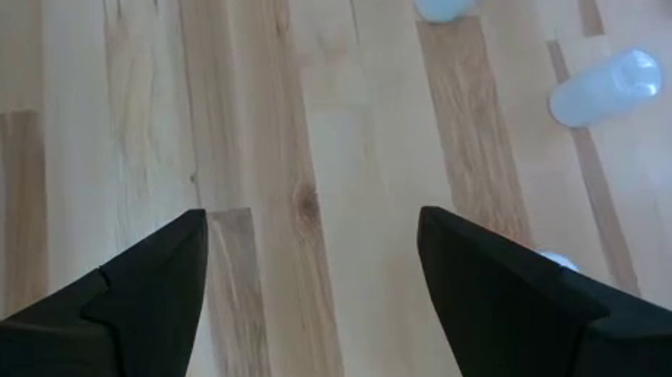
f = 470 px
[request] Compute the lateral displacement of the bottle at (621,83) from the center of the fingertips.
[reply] About 188 millimeters to the right.
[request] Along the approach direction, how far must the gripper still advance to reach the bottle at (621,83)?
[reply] The bottle at (621,83): 164 millimeters.
